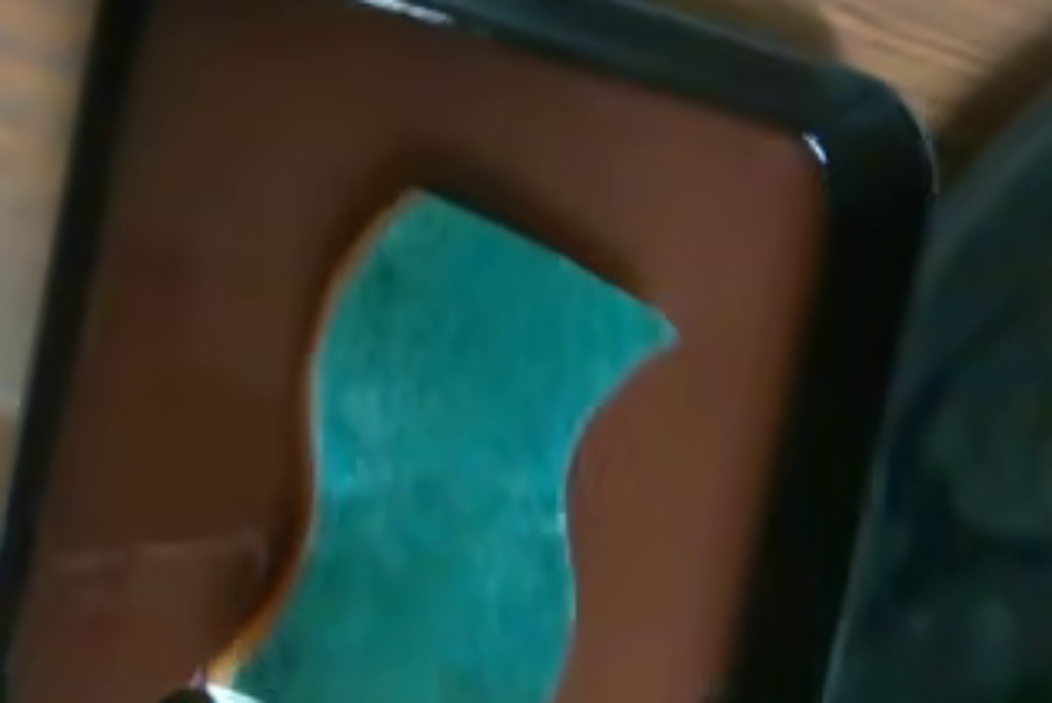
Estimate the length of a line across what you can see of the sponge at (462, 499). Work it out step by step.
Real span ≈ 6.0 cm
Opposite edges: (312, 450), (568, 535)
Span in pixels = √((568 − 312)² + (535 − 450)²) = 270 px
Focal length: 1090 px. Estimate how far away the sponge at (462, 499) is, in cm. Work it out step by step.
Depth = focal length × real span / span in pixels = 1090 × 6.0 / 270 = 24.2 cm
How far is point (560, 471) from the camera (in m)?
0.242
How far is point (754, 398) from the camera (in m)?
0.278
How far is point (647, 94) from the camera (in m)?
0.261
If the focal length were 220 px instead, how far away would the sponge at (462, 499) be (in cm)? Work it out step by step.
Depth = focal length × real span / span in pixels = 220 × 6.0 / 270 = 4.9 cm
